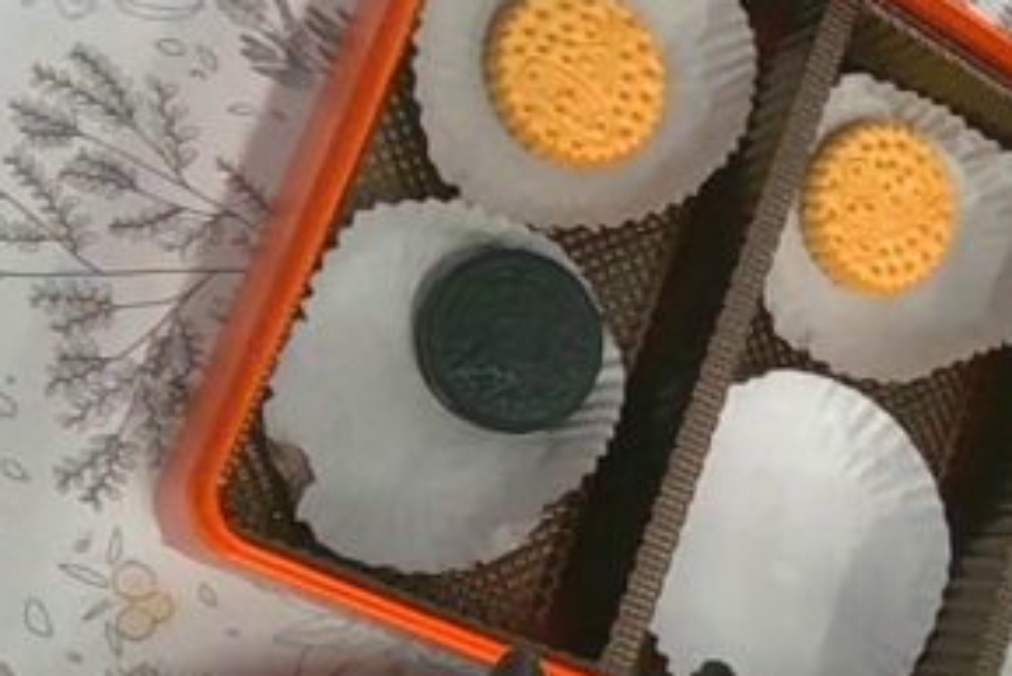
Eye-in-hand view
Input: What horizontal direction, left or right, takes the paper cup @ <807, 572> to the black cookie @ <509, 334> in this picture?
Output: Left
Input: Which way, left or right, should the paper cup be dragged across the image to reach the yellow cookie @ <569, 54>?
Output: Left
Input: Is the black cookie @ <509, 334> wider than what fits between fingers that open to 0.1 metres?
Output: Nope
